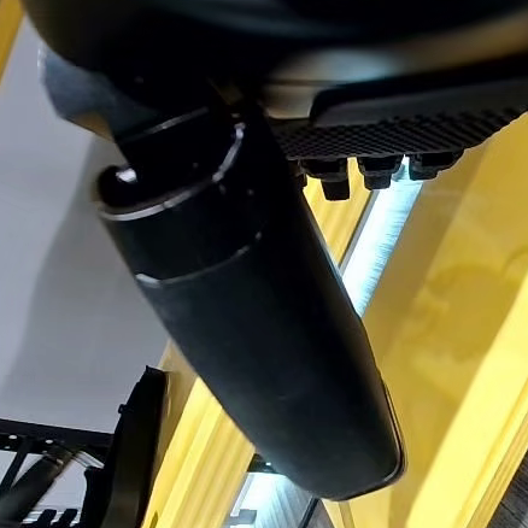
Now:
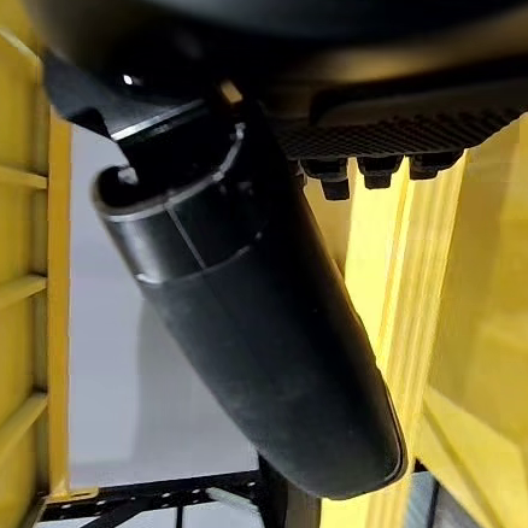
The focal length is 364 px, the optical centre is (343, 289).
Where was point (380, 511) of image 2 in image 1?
[190, 478]
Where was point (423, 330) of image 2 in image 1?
hidden
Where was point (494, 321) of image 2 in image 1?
[403, 339]
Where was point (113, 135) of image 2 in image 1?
on the gripper
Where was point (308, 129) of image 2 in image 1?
on the gripper
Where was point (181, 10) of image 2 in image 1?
on the gripper
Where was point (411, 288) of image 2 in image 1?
hidden
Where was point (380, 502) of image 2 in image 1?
[194, 468]
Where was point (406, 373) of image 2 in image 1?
hidden
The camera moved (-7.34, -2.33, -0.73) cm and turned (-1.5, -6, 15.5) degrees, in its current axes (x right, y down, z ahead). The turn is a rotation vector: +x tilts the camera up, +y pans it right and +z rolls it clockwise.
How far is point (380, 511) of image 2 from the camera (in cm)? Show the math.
Match in image 1: (190, 478)
Lens distortion: small
Corrected for the turn = (190, 478) rotated by (1.5, 6, -15.5) degrees = (286, 488)
Parallax in x = 286 - 380 = -94 px
Pixels from centre = 286 - 343 = -57 px
Depth = (focal length · move right - pixels from centre · move ahead) / parallax = (364 · (-7.34) - (-57) · (-0.73)) / (-94) = (-2671.76 - 41.61) / (-94) = -2713.37 / (-94) = 28.9 cm
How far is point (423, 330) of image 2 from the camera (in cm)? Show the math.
Match in image 1: hidden, so can't triangulate
Depth ≈ 28.8 cm
